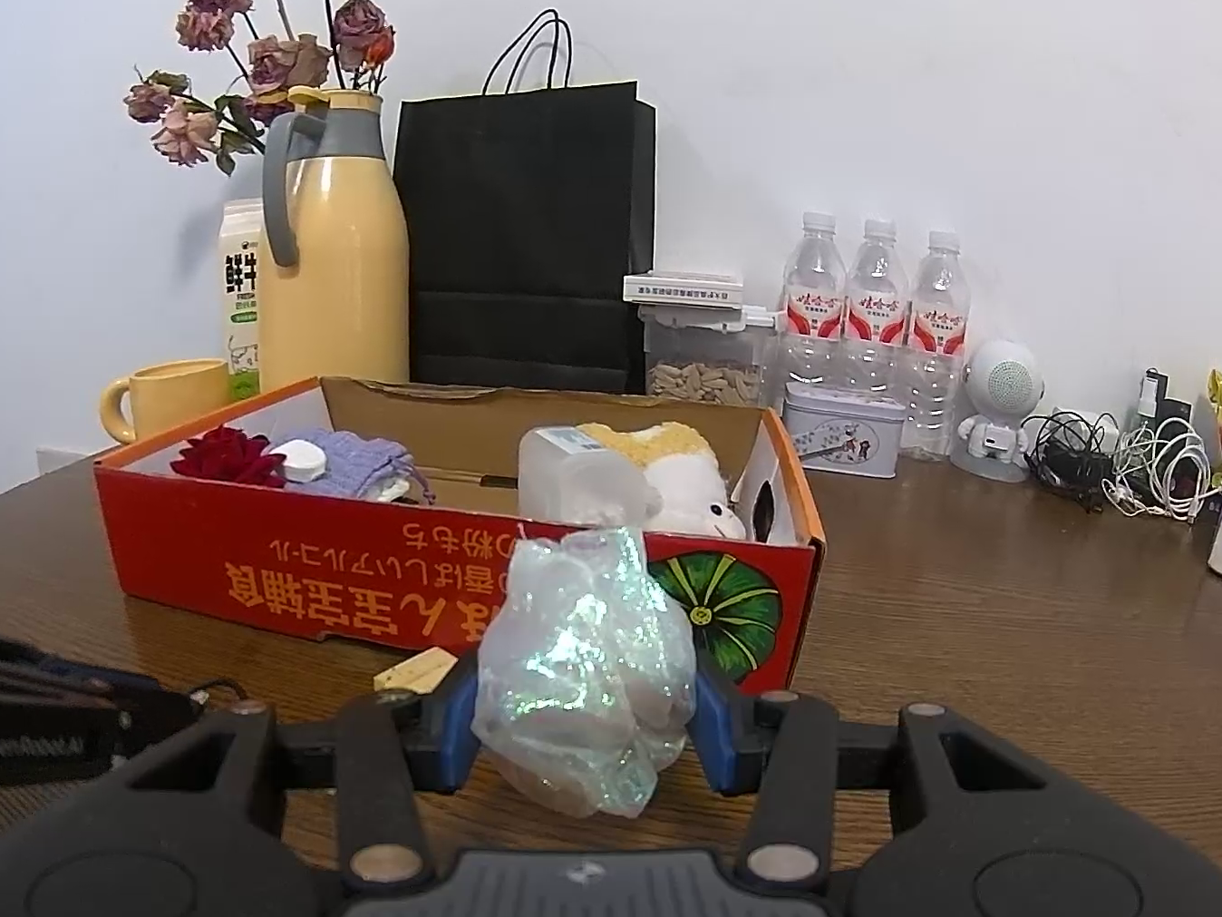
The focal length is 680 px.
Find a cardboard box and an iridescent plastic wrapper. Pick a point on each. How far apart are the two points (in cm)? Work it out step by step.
Cardboard box: at (302, 565), depth ≈ 25.2 cm
Iridescent plastic wrapper: at (588, 659), depth ≈ 11.8 cm
Offset in the image plane ≈ 11.4 cm
Depth offset = 25.2 - 11.8 = 13.4 cm
Total distance = sqrt(offset in the image plane^2 + depth offset^2) = sqrt(11.4^2 + 13.4^2) = 17.6 cm
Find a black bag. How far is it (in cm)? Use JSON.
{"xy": [528, 197], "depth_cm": 56.6}
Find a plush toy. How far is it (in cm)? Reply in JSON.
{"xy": [674, 459], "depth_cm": 37.1}
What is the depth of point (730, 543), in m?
0.22
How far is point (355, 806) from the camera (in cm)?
6.6
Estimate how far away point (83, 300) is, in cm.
88.8
